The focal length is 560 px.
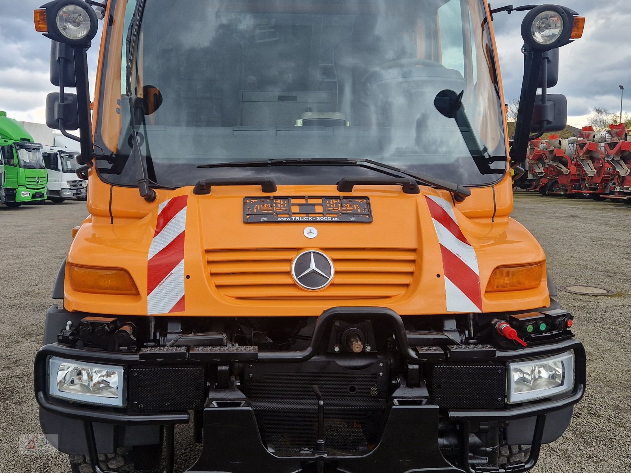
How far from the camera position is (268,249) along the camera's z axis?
89.3 inches

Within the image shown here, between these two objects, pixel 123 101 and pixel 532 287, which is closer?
pixel 532 287

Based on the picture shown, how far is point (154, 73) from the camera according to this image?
289cm

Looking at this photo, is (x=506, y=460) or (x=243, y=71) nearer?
(x=506, y=460)

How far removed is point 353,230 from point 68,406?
129cm

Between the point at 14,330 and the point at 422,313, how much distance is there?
4547 millimetres

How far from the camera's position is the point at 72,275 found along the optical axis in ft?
7.47

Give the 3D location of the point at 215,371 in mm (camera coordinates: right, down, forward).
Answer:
(-372, 501, 2072)

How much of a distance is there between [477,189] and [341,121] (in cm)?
76

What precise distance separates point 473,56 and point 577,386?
184 centimetres

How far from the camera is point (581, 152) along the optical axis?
24766 millimetres

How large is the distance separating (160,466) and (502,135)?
7.66 ft

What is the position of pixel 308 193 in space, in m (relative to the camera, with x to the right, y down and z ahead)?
(-0.03, -0.19, 2.50)

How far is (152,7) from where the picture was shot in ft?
9.61

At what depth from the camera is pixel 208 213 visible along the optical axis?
2.36 m

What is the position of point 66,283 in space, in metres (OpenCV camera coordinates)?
(-1.03, 0.19, 2.32)

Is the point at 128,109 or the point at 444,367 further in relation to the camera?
the point at 128,109

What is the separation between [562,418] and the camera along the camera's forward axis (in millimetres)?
2393

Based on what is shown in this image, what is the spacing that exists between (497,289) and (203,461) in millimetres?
1335

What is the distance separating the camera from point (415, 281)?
227 centimetres

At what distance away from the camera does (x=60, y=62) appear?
2.70 meters
